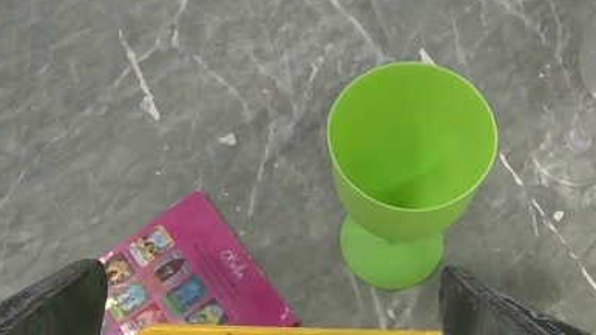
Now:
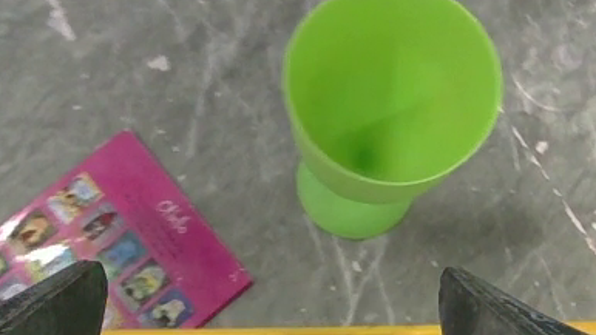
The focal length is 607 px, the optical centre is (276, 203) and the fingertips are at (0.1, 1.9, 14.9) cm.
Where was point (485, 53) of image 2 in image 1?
[486, 116]
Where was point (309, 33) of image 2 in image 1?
[347, 100]
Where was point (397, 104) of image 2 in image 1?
[423, 166]
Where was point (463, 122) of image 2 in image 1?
[472, 171]
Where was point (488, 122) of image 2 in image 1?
[489, 164]
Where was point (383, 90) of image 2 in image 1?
[412, 156]
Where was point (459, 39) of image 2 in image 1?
[466, 107]
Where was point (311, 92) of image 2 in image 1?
[350, 150]
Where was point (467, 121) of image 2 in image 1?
[474, 169]
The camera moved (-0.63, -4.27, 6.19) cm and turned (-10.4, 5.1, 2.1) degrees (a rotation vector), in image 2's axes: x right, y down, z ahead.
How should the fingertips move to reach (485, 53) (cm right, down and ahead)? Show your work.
Match in image 1: (486, 116)
Lens distortion: small
With the camera's turn undone = (486, 116) rotated by (10.4, -5.1, -2.1) degrees = (430, -4)
Parallax in y = -4 − 53 = -57 px
Pixels from centre = -4 − 203 = -207 px
Depth = (focal length × move down − pixels from centre × move ahead) ÷ parallax = (607 × (-4.27) − (-207) × 6.19) ÷ (-57) = (-2591.89 − (-1281.33)) ÷ (-57) = -1310.56 ÷ (-57) = 23.0 cm
Right of the camera = (x − centre x) × depth ÷ focal length = (485 − 276) × 23.0 ÷ 607 = 7.9 cm
Down from the camera = (y − centre y) × depth ÷ focal length = (53 − 203) × 23.0 ÷ 607 = -5.7 cm
From the fingertips = (right, down, depth) − fingertips = (7.9, -5.7, 23.0) − (0.1, 1.9, 14.9) = (7.8, -7.6, 8.1) cm
Is that point where the fingertips would close? no
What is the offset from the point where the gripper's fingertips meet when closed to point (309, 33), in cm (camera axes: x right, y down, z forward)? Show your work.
Match in image 1: (347, 100)
Lens distortion: small
With the camera's turn undone = (347, 100) rotated by (10.4, -5.1, -2.1) degrees = (289, -19)
Parallax in y = -19 − 33 = -52 px
Pixels from centre = -19 − 203 = -222 px
Depth = (focal length × move down − pixels from centre × move ahead) ÷ parallax = (607 × (-4.27) − (-222) × 6.19) ÷ (-52) = (-2591.89 − (-1374.18)) ÷ (-52) = -1217.71 ÷ (-52) = 23.4 cm
Right of the camera = (x − centre x) × depth ÷ focal length = (309 − 276) × 23.4 ÷ 607 = 1.3 cm
Down from the camera = (y − centre y) × depth ÷ focal length = (33 − 203) × 23.4 ÷ 607 = -6.6 cm
From the fingertips = (right, down, depth) − fingertips = (1.3, -6.6, 23.4) − (0.1, 1.9, 14.9) = (1.2, -8.5, 8.5) cm
Is that point where the fingertips would close? no
